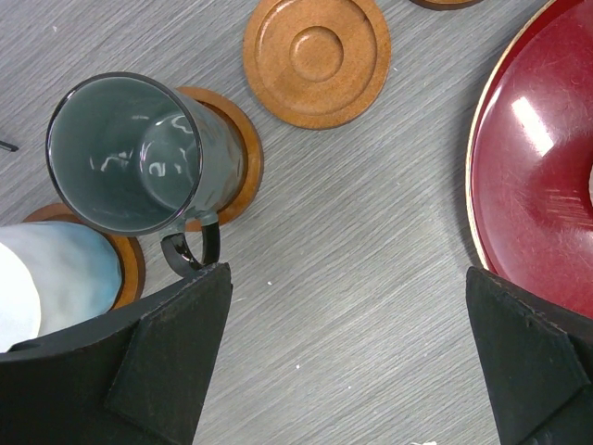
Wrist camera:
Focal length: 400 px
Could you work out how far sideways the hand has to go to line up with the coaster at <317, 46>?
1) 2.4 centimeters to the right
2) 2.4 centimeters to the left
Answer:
2)
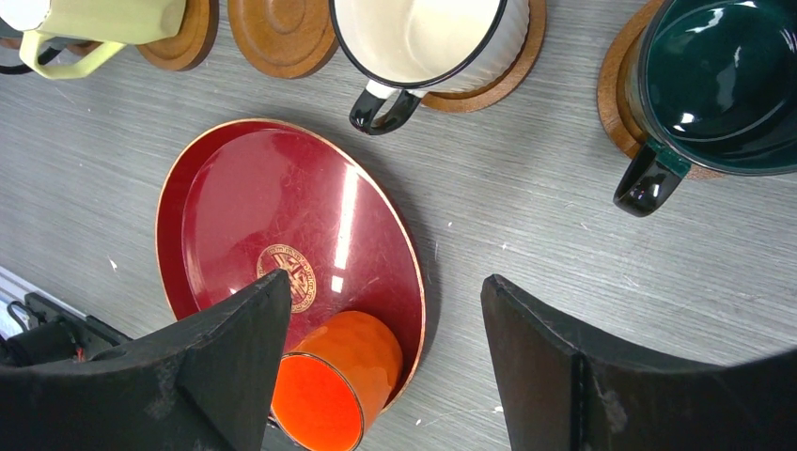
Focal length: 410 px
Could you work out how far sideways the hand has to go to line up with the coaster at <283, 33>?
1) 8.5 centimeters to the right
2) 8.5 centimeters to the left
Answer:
2)
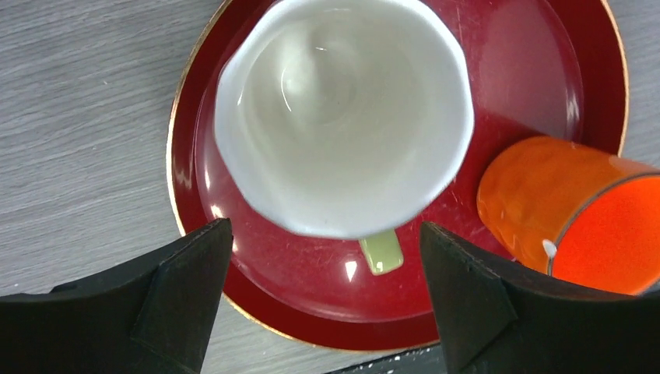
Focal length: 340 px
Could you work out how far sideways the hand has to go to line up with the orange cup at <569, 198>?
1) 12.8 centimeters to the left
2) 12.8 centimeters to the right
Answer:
2)
